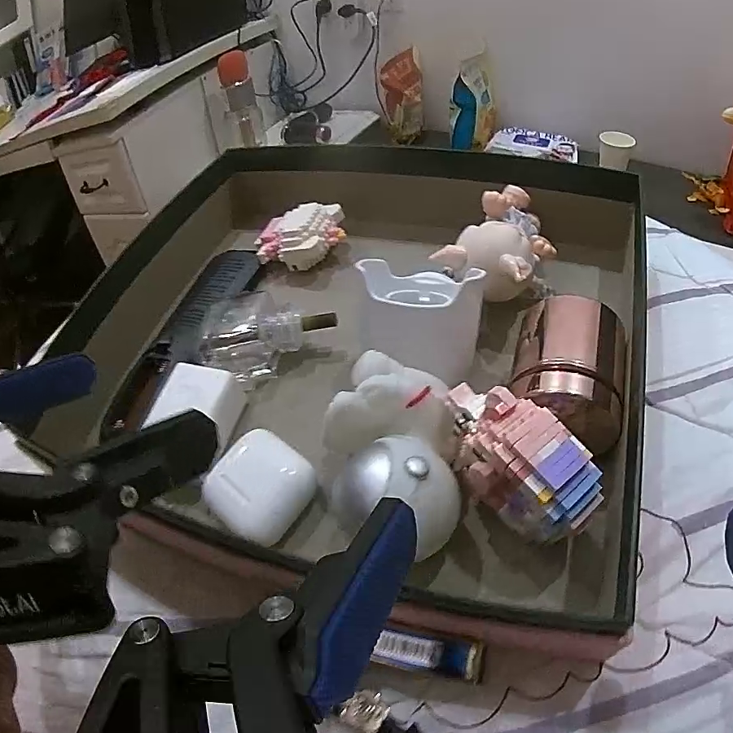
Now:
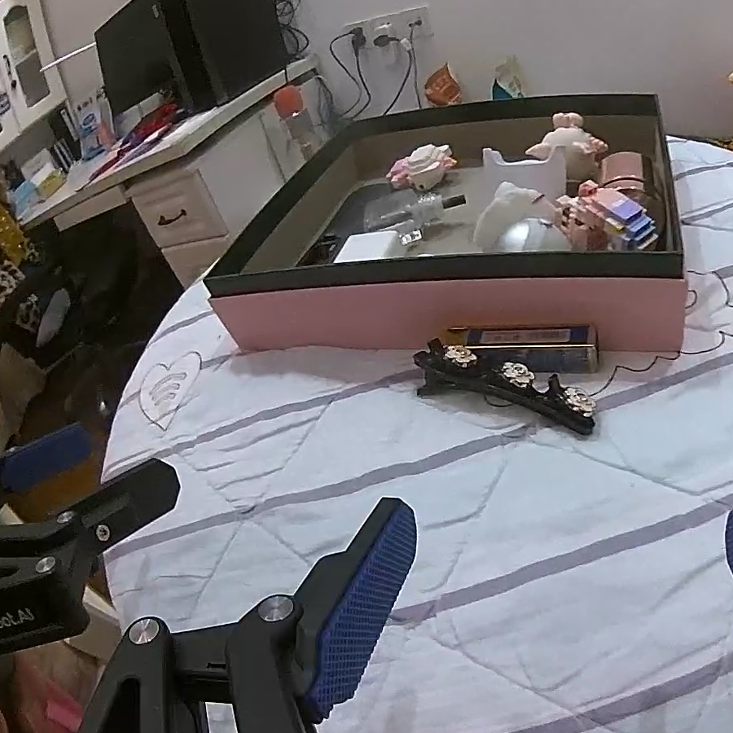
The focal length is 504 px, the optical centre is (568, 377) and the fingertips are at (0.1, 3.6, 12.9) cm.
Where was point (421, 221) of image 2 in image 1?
[273, 346]
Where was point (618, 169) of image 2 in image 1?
[559, 345]
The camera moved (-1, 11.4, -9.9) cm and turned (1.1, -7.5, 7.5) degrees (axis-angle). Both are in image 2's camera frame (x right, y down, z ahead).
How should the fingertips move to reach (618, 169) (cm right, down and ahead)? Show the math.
In image 1: (559, 345)
Lens distortion: too large to triangulate
Depth ≈ 29.0 cm
Right of the camera ≈ 3.1 cm
Down from the camera ≈ -12.8 cm
Offset = (right, down, depth) - fingertips = (3.1, -12.8, 29.0) - (0.1, 3.6, 12.9) = (3.0, -16.4, 16.1) cm
Would the fingertips close on that exact spot? no
